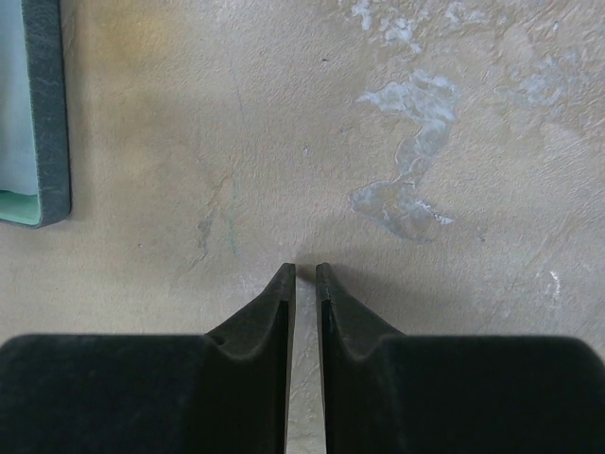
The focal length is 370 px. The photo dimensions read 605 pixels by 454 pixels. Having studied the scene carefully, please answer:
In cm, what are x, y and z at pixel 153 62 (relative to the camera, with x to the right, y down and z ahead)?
(-6.3, -6.9, 15.0)

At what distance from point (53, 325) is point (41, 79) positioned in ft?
0.428

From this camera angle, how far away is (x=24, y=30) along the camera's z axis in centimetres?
14.2

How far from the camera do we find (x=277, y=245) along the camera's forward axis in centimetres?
15.5

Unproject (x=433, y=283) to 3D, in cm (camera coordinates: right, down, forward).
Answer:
(4.8, 2.0, 14.2)

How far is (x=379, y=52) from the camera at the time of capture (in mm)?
127

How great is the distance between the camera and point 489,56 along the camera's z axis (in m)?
0.119

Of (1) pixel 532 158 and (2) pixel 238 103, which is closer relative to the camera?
(1) pixel 532 158

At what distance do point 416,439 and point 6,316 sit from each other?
26.2cm

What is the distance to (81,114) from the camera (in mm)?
165

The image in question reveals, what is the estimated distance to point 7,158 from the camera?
17.2 centimetres

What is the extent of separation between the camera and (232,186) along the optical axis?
0.506 ft

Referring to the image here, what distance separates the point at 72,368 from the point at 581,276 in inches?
5.90

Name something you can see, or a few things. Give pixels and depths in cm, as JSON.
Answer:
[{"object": "case", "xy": [33, 113], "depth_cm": 15.2}]

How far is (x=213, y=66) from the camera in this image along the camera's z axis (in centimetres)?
14.4

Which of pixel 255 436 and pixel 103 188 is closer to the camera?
pixel 255 436

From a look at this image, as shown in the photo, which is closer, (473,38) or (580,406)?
(580,406)
